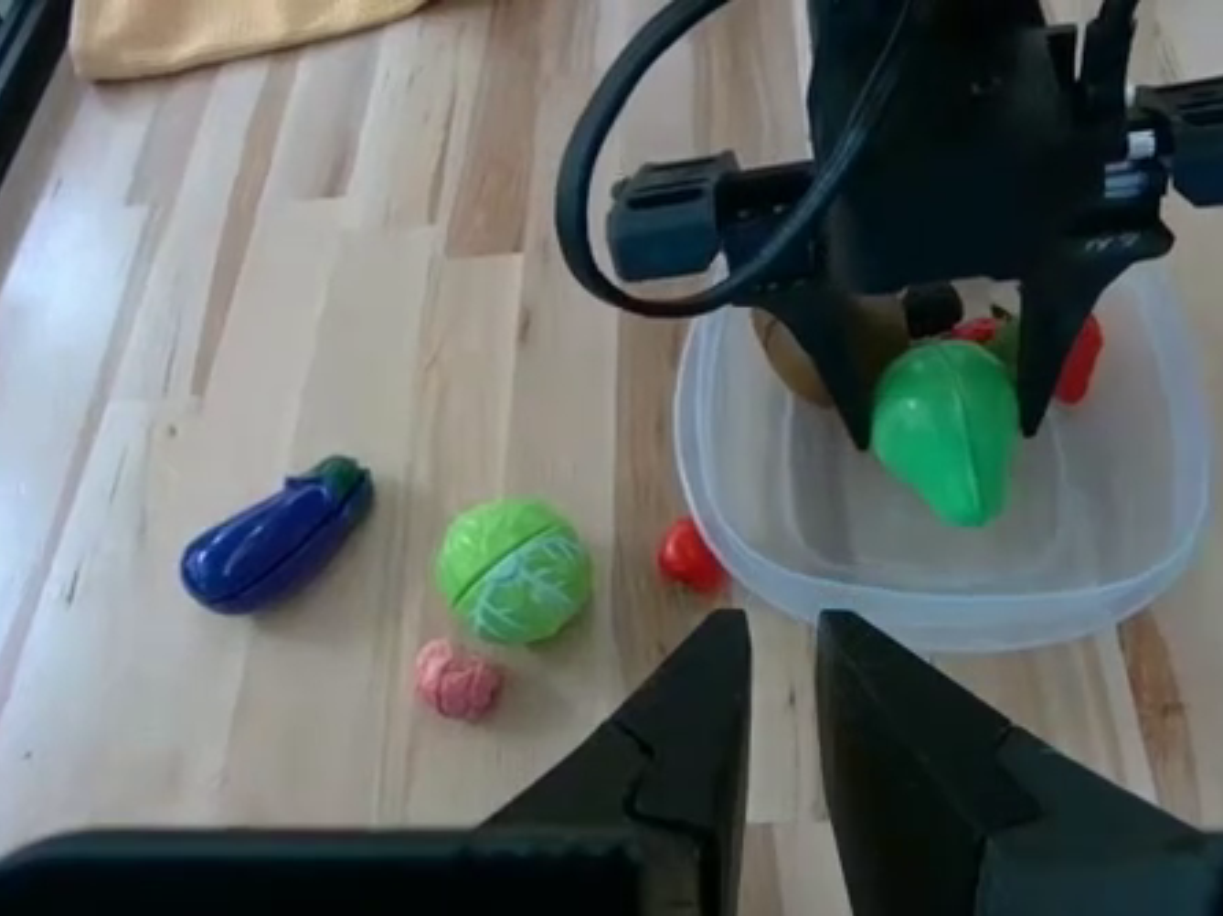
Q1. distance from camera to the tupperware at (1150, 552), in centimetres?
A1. approx. 31.3 cm

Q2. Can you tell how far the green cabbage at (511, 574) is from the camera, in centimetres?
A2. approx. 29.1 cm

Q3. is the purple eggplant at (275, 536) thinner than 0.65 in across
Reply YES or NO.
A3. NO

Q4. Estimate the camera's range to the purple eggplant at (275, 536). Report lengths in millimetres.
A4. approx. 315 mm

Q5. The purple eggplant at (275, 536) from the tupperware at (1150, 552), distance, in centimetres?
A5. approx. 31.0 cm

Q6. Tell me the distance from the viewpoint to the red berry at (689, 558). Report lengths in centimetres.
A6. approx. 31.4 cm

